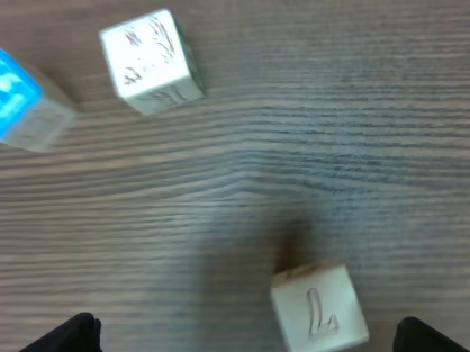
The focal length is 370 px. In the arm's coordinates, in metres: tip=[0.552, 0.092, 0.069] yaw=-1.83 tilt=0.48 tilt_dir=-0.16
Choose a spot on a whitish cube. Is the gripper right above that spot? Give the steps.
Whitish cube: at (14, 105)
Going straight down, the gripper lands at: (265, 285)
Error right in the image ≈ -0.102 m
Error up in the image ≈ 0.076 m
Image right, in the arm's axes = (cos(yaw), sin(yaw)) = (cos(-1.83), sin(-1.83)) = (-0.256, -0.967)
Image up, in the arm's axes = (-sin(yaw), cos(yaw)) = (0.967, -0.256)
Move = error right * image right + error up * image up = -0.102 * (-0.256, -0.967) + 0.076 * (0.967, -0.256) = (0.100, 0.079) m
Goal = tip + move = (0.552, 0.092) + (0.100, 0.079) = (0.652, 0.171) m
Length of the move = sqrt(0.100^2 + 0.079^2) = 0.127 m
Lined up (within 0.02 m)? 0.127 >= 0.02, so no
